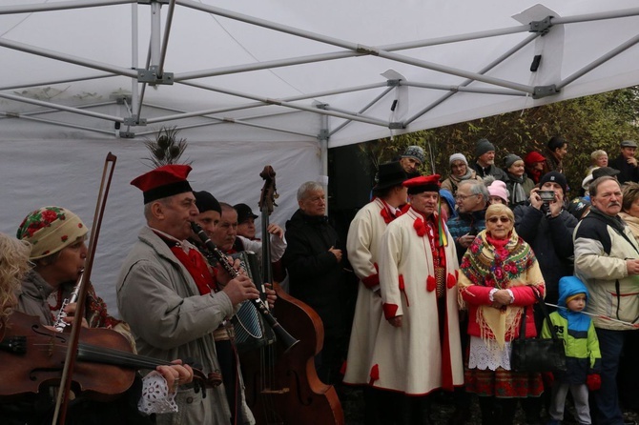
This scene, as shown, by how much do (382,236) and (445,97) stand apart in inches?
48.7

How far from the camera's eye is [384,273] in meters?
5.22

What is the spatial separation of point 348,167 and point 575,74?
13.7 feet

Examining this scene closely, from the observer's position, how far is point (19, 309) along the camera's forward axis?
2525 mm

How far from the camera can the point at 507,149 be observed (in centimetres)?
1280

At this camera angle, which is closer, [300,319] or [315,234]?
[300,319]

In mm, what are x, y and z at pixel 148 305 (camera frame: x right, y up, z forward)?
(-706, -384, 3033)

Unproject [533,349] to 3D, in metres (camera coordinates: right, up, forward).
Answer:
(1.44, -0.92, 4.95)

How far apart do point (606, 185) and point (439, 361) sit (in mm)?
1772

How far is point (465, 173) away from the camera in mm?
6906

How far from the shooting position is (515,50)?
4977mm

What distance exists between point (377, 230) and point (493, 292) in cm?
109

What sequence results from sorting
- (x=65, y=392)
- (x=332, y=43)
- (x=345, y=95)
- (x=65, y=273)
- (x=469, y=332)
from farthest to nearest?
(x=345, y=95) → (x=469, y=332) → (x=332, y=43) → (x=65, y=273) → (x=65, y=392)

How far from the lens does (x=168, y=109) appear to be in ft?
20.0

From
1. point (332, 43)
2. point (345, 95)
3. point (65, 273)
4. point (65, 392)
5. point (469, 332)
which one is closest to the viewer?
point (65, 392)

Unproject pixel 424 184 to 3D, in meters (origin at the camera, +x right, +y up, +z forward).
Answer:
(0.77, 0.21, 5.36)

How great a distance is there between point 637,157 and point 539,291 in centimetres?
970

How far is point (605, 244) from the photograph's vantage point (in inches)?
208

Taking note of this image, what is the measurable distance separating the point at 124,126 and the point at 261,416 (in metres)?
2.81

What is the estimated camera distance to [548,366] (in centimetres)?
493

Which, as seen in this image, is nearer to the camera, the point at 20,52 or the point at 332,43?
the point at 332,43

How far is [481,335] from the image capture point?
5090mm

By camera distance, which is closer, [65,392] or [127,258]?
[65,392]
